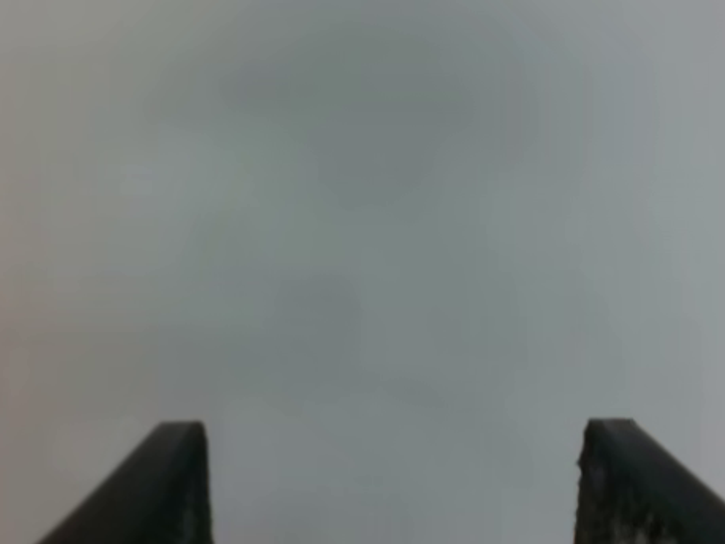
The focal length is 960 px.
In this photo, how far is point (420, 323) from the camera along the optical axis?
0.366 m

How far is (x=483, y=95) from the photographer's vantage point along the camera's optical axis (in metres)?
0.406

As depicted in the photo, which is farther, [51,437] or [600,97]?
[600,97]

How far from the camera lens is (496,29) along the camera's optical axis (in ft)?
1.376

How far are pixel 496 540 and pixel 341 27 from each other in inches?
8.83

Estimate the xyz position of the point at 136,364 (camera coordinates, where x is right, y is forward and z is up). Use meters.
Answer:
(-0.084, 0.362, -0.034)

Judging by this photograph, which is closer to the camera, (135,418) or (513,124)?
(135,418)

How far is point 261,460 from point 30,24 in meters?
0.222

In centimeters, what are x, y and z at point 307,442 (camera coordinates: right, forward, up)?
(-2.0, 34.8, -6.1)

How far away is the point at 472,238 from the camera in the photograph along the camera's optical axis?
38.0cm

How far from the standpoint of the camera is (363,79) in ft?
1.346

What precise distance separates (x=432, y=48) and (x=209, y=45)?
9.7cm

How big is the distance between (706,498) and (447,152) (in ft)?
1.004

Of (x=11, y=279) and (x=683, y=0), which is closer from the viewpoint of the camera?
(x=11, y=279)

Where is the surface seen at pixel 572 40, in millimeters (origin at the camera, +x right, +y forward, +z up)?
(91, 416, 101)

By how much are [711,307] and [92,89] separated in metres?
0.266

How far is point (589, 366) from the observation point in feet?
1.175

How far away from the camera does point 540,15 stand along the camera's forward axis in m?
0.422

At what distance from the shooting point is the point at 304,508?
1.113ft

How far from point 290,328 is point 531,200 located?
109 millimetres

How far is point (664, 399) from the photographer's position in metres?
0.353
